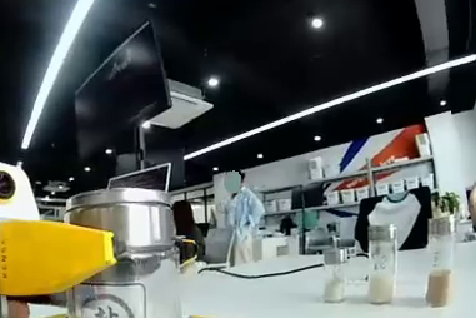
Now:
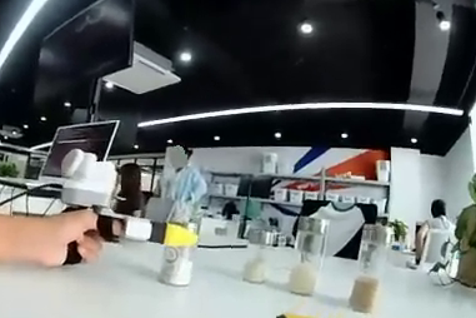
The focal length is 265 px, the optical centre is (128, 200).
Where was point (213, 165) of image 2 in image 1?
[262, 184]
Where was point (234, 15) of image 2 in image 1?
[247, 28]
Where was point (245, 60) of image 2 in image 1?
[269, 71]
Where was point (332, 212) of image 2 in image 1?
[389, 205]
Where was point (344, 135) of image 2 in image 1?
[379, 120]
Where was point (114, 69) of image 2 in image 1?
[155, 112]
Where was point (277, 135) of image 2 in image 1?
[317, 138]
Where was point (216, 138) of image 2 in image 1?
[260, 155]
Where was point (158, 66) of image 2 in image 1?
[189, 97]
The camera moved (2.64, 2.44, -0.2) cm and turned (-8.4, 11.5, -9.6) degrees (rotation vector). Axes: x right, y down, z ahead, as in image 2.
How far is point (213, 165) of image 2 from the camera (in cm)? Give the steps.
Match in image 1: (262, 184)
Lens distortion: too large to triangulate
Estimated depth ≈ 593.7 cm
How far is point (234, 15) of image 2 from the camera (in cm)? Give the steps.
Match in image 1: (247, 28)
Lens distortion: too large to triangulate
Estimated depth ≈ 221.4 cm
